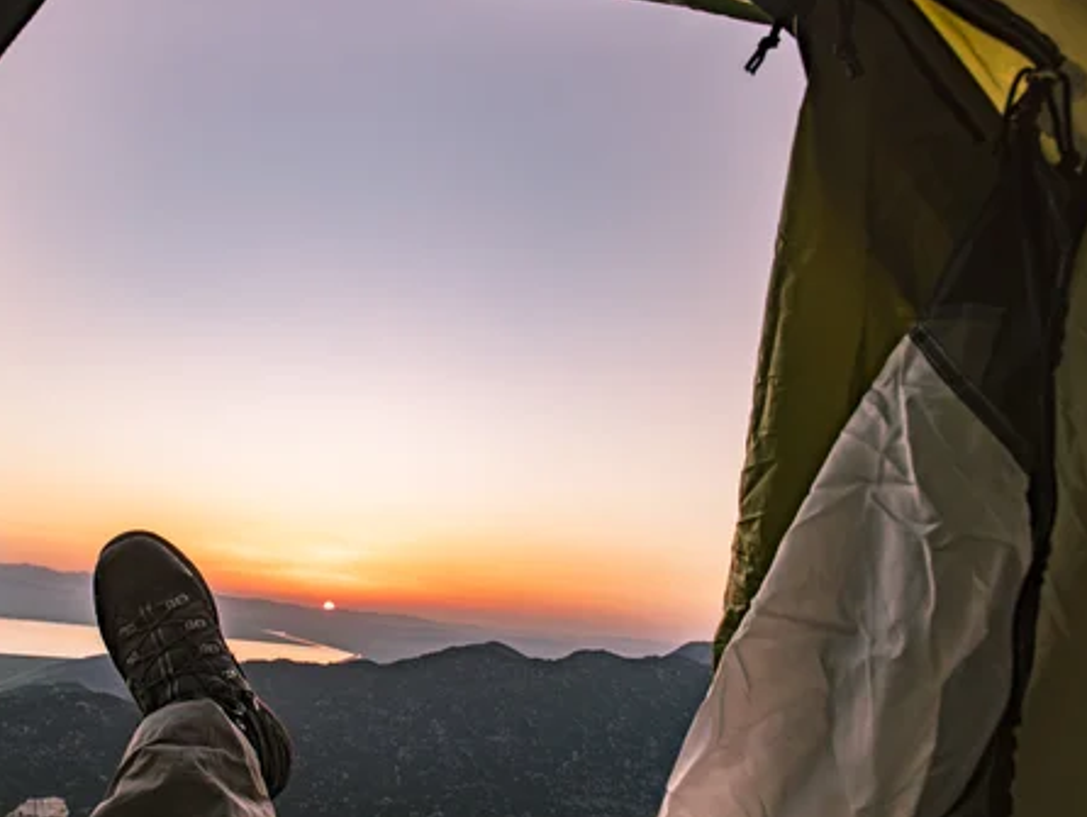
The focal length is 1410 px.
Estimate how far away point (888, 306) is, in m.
0.96
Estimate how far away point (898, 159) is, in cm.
93.2
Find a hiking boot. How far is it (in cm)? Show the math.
Position in the image: (179, 645)
Edges: (106, 547), (286, 784)
Span in pixels = sqrt((286 - 106)**2 + (784 - 547)**2) = 298 px
Real span ~ 27.0 cm
Distance from the camera = focal length * real span / span in pixels = 1410 * 27.0 / 298 = 127.8 cm
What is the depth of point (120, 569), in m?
1.35
